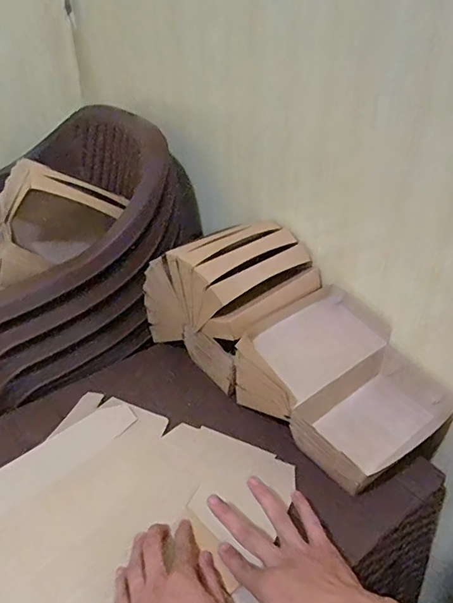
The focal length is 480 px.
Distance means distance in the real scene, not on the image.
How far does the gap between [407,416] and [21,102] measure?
1.109 m

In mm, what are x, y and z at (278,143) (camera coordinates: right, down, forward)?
(77, -235, 709)

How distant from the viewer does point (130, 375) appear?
76.0 centimetres

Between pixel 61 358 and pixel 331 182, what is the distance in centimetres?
48.9

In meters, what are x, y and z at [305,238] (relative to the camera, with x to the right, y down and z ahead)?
(0.119, -0.095, 0.716)

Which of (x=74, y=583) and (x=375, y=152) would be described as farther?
(x=375, y=152)

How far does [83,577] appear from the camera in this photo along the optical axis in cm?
49.3

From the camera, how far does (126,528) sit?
0.543 metres

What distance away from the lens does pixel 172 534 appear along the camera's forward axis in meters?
0.528

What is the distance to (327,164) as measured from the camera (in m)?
0.655

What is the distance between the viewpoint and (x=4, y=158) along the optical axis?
3.956 feet

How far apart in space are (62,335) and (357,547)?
0.513 m

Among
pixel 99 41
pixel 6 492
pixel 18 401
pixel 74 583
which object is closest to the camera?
pixel 74 583

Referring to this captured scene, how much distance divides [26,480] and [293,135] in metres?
0.581

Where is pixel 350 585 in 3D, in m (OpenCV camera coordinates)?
(0.108, 0.247, 0.415)

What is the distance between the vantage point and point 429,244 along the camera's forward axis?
1.941 ft

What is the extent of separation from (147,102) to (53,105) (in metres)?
0.347

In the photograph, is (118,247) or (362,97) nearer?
(362,97)

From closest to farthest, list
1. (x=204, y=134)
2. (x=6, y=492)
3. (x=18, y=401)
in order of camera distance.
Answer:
1. (x=6, y=492)
2. (x=18, y=401)
3. (x=204, y=134)

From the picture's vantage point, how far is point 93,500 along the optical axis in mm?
573

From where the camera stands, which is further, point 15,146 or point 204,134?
point 15,146

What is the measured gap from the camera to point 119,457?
2.043 feet

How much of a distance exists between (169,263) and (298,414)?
27.9 centimetres
